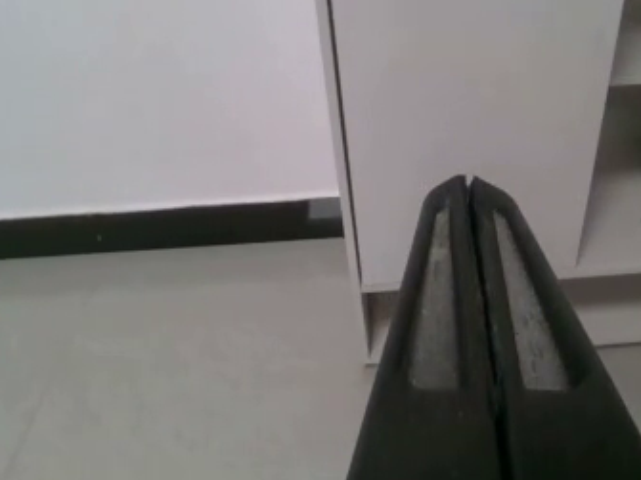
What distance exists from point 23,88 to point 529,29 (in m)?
0.545

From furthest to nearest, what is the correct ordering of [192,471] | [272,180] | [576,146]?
[272,180] > [192,471] > [576,146]

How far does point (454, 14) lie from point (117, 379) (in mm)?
512

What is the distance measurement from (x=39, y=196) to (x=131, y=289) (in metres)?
0.156

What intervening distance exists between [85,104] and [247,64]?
0.186 m

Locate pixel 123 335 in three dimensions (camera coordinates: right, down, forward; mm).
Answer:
(-215, 106, 733)

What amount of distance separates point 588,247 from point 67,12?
1.865ft

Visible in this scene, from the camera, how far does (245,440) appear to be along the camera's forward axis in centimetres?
62.3

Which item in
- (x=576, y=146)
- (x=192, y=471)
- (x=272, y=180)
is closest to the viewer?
(x=576, y=146)

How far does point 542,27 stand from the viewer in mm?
412

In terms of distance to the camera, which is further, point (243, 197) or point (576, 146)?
point (243, 197)

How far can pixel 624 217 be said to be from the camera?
60.1 cm

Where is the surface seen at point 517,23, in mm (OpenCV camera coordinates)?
(136, -150, 411)

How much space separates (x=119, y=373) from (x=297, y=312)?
0.643 ft

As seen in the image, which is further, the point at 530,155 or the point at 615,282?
the point at 615,282

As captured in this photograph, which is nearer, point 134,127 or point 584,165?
point 584,165

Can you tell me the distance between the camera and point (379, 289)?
56.9 centimetres

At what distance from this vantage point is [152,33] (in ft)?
2.182

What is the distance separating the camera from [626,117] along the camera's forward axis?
26.99 inches

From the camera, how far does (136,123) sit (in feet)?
2.388

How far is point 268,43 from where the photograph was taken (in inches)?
26.06

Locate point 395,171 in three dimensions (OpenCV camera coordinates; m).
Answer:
(0.060, -0.055, 0.489)

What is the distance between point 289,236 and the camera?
2.629 feet
